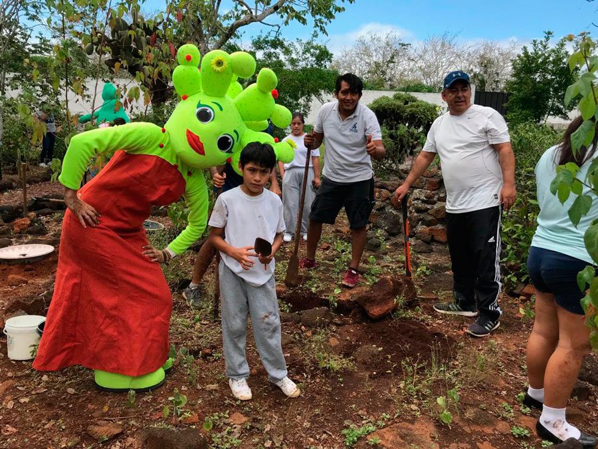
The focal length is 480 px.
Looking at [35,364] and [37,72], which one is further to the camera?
[37,72]

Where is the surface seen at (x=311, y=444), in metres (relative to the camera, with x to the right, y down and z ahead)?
(0.07, 1.11, 2.46)

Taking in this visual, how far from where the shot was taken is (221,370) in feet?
10.1

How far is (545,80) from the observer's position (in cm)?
1385

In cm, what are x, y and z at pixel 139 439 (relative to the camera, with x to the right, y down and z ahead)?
(-79, 106, 240)

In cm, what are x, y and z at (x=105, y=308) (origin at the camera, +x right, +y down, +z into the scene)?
(-107, 46, 266)

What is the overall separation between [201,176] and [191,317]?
138 centimetres

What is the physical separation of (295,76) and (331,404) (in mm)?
16197

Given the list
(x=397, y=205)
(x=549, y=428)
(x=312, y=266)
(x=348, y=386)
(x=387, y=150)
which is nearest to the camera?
(x=549, y=428)

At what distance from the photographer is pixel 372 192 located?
459cm

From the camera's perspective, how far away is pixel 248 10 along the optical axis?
9.88m

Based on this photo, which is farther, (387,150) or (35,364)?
(387,150)

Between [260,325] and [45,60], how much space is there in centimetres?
298

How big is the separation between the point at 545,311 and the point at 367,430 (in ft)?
3.66

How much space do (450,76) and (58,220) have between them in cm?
563

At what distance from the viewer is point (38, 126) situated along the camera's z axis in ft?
11.7

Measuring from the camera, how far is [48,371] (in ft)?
9.77

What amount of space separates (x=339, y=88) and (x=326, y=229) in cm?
272

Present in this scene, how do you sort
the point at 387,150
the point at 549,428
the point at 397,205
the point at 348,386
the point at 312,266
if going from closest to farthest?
1. the point at 549,428
2. the point at 348,386
3. the point at 397,205
4. the point at 312,266
5. the point at 387,150

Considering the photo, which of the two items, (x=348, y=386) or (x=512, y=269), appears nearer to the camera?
(x=348, y=386)

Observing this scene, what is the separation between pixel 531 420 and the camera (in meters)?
2.68

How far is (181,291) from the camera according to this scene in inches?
169

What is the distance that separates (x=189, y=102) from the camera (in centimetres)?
276
